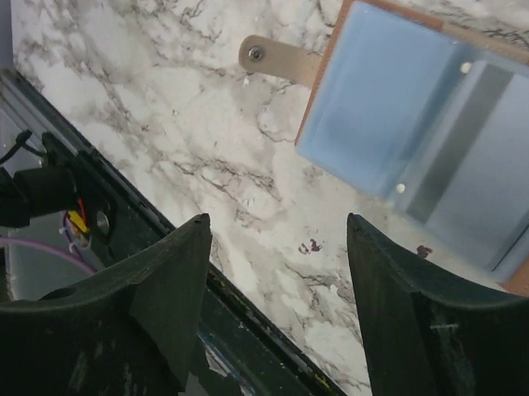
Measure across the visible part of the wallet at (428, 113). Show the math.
Actual size ≈ 9.9 cm
Opposite edges: (375, 196), (480, 35)
Size in the image = √((480 - 375)² + (196 - 35)²) = 192 px
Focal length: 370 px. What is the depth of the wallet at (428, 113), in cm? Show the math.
Distance = focal length · actual size / size in the image = 370 · 9.9 / 192 = 19.1 cm
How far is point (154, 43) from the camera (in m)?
0.335
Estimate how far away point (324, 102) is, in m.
0.217
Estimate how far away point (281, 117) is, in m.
0.260
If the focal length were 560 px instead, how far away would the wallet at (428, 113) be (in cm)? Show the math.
Distance = focal length · actual size / size in the image = 560 · 9.9 / 192 = 28.9 cm
